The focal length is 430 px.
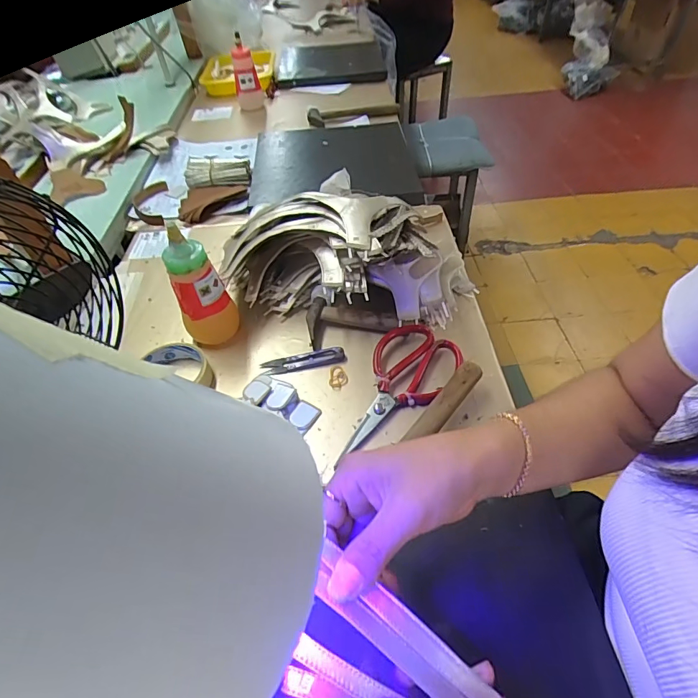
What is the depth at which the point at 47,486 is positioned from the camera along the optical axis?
59 millimetres

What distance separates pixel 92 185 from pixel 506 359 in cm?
120.4

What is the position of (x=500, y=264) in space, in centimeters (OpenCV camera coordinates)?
(60.7, -33.9, 172.6)

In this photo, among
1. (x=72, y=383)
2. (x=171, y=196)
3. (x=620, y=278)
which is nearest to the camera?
(x=72, y=383)

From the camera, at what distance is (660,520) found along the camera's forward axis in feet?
0.70

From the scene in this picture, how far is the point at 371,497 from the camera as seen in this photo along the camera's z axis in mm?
247

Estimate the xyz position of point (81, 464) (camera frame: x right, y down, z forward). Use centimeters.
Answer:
(-4.0, 1.7, 6.4)

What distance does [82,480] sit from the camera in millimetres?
63

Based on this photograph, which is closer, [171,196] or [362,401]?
[362,401]

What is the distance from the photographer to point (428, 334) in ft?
1.69

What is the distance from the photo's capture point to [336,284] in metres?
0.52

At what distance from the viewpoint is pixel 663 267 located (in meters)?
1.63

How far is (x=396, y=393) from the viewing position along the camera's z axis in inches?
18.83

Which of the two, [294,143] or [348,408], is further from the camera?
[294,143]

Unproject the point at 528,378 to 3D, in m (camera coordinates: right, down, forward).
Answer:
(0.558, 0.093, 1.335)

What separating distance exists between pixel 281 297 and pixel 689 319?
1.399 feet

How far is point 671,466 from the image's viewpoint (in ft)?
0.71

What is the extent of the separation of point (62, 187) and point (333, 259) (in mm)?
550

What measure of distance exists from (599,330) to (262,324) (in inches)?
52.68

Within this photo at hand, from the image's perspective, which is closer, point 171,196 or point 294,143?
point 171,196

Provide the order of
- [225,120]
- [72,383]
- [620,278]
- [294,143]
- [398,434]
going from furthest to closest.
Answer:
[620,278] → [225,120] → [294,143] → [398,434] → [72,383]

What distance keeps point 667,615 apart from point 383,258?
1.246ft

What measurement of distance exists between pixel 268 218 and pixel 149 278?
227mm
